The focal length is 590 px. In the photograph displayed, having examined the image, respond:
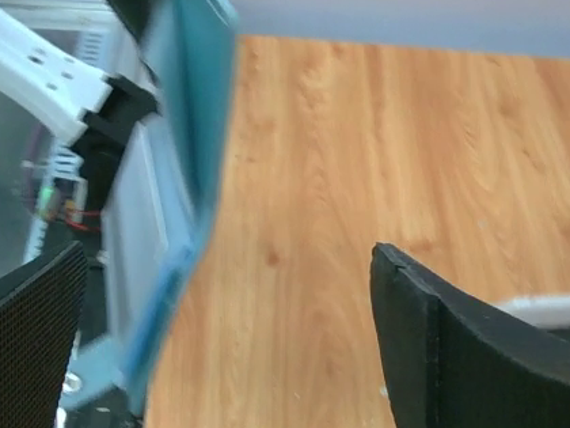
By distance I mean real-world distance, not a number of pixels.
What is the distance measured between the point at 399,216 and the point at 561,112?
0.978ft

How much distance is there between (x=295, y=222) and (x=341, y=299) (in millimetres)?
101

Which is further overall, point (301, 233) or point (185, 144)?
point (301, 233)

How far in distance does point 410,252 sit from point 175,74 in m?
0.506

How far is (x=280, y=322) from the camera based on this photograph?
1.948 feet

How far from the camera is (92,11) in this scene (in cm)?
78.9

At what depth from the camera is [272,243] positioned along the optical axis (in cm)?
63.7

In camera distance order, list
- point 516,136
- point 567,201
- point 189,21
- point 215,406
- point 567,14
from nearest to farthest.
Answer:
point 189,21
point 215,406
point 567,201
point 516,136
point 567,14

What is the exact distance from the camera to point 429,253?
650 millimetres

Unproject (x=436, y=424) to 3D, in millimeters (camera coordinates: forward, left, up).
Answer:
(103, -26, -36)

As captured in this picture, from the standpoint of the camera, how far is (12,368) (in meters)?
0.103

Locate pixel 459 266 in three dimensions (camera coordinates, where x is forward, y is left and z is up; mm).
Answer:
(646, -187, -56)

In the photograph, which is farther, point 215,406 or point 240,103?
point 240,103

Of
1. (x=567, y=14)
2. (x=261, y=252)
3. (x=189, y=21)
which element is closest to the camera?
(x=189, y=21)

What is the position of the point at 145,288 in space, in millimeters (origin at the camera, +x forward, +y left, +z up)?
(203, 49, -26)

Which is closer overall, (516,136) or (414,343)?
(414,343)

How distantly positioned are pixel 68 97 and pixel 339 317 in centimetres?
33.8

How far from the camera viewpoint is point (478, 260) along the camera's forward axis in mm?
658

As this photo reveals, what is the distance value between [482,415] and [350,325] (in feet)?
1.726

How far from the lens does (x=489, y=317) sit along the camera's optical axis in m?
0.100

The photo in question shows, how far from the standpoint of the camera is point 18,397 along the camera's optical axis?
106 mm

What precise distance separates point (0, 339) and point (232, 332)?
0.493 m

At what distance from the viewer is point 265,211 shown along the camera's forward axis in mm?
658
